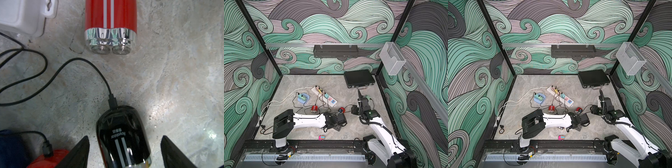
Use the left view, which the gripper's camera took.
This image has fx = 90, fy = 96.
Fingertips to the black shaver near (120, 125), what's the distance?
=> 1.4cm
